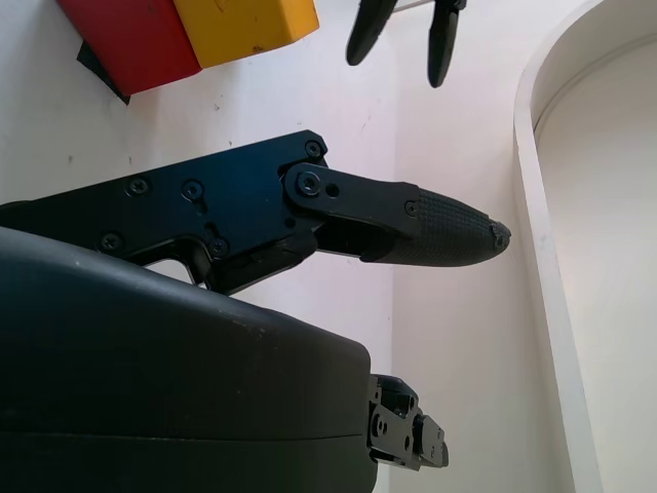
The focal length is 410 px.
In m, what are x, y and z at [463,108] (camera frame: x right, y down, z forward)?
(0.291, -0.320, 0.926)

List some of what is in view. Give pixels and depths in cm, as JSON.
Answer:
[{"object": "red block", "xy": [129, 42], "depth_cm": 17.3}, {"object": "yellow block", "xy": [246, 23], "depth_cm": 16.2}]

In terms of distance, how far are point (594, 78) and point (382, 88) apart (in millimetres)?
576

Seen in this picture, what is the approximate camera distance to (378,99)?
0.66m

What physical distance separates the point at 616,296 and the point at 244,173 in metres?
0.77

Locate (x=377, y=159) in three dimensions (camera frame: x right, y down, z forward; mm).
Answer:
(62, -136, 625)

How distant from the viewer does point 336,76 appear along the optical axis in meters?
0.49

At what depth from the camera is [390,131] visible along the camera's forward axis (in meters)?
0.73

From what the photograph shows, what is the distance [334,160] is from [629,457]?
58.4cm

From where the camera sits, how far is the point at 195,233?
82mm

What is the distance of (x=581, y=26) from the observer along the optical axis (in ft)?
2.74

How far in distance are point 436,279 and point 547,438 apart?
0.30 m

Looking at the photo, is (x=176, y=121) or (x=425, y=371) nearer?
(x=176, y=121)

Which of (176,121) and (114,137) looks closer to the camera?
(114,137)

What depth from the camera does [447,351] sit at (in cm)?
68.5

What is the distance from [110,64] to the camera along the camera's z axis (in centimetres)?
18.2

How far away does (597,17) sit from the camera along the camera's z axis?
2.738 feet

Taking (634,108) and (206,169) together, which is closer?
(206,169)
